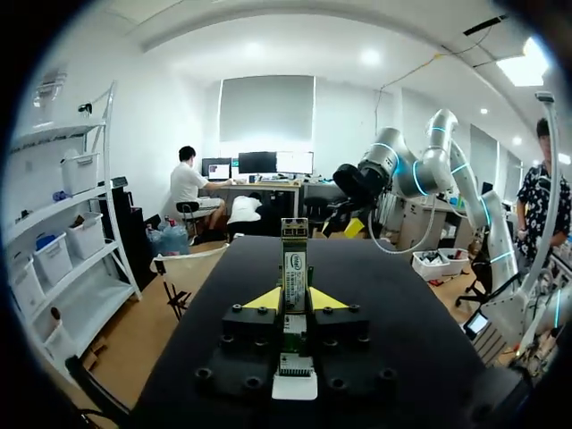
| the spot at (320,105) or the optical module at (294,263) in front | optical module at (294,263) |
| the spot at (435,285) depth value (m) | 1.48 |
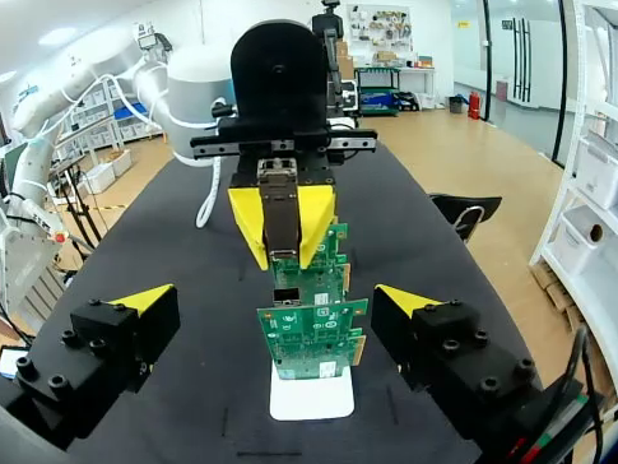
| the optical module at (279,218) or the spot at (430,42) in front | optical module at (279,218) |
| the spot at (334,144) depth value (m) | 0.19 |
